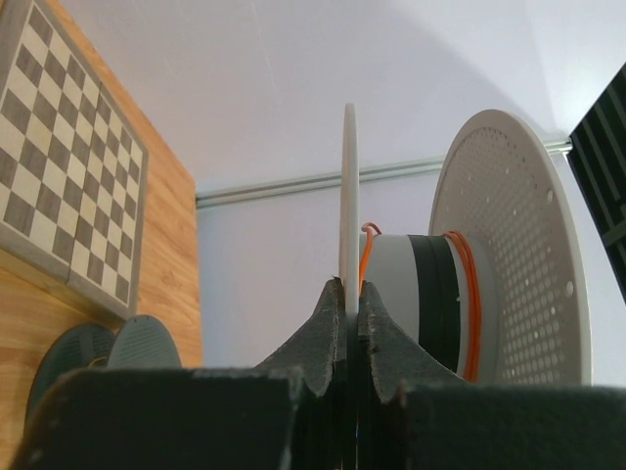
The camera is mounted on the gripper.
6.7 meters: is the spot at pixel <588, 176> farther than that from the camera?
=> Nope
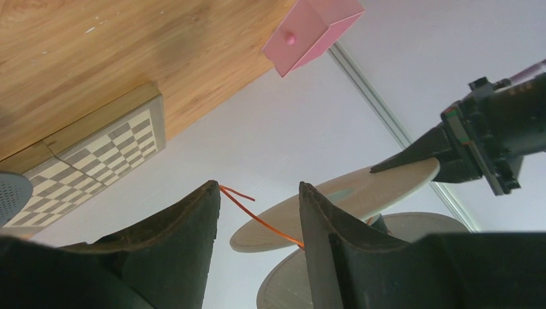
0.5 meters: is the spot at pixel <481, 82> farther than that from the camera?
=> Nope
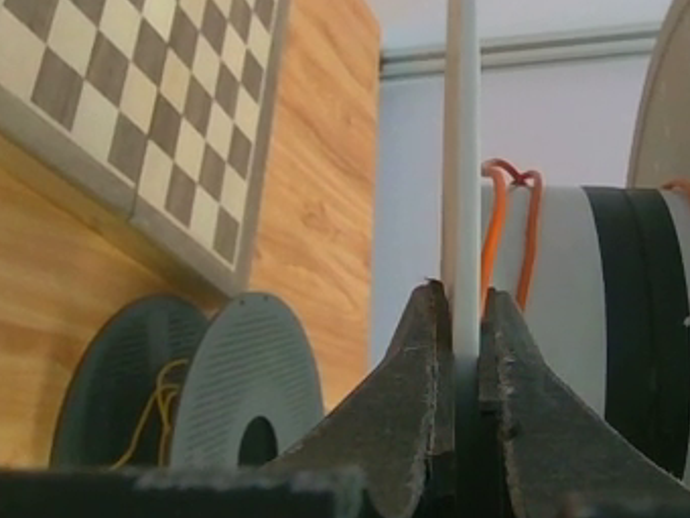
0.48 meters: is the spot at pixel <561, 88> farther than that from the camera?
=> Yep
